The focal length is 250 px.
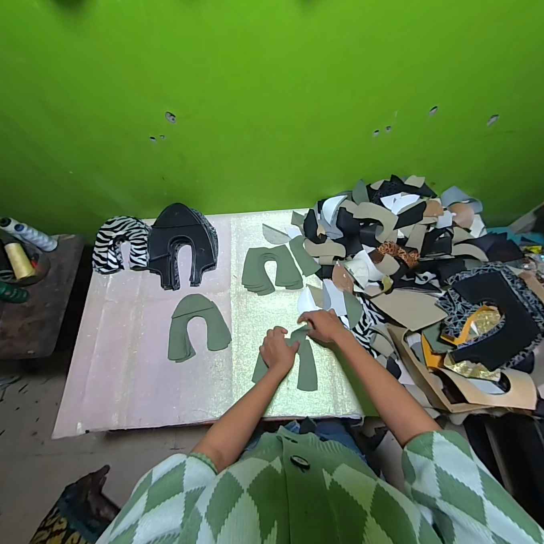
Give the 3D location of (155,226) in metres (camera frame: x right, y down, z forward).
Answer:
(-0.348, -0.137, 0.747)

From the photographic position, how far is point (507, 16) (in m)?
0.404

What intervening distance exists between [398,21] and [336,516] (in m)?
0.663

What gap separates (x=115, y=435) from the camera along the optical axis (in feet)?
4.206

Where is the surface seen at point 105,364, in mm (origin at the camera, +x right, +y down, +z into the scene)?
(-448, 248, 671)

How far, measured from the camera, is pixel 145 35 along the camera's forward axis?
40.4cm

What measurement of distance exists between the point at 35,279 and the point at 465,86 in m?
1.207

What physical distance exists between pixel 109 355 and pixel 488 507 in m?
0.782

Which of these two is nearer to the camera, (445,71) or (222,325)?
(445,71)

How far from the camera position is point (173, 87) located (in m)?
0.482

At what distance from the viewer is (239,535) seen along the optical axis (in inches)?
7.40

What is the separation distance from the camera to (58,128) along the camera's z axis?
56.3cm

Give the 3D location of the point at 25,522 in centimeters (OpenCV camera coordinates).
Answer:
(-121.8, 123.6, 123.4)

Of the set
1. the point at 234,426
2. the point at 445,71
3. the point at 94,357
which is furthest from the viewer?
the point at 94,357

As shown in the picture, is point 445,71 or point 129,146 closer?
point 445,71

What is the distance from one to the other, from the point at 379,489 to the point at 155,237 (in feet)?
2.440

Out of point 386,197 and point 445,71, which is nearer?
point 445,71

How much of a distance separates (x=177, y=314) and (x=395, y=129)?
71.9cm

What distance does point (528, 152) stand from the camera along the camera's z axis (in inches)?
28.13

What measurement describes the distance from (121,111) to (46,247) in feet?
1.820

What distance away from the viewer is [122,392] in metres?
0.646

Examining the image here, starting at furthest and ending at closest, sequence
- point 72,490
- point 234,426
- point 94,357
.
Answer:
point 72,490 > point 94,357 > point 234,426

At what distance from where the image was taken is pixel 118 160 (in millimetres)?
655
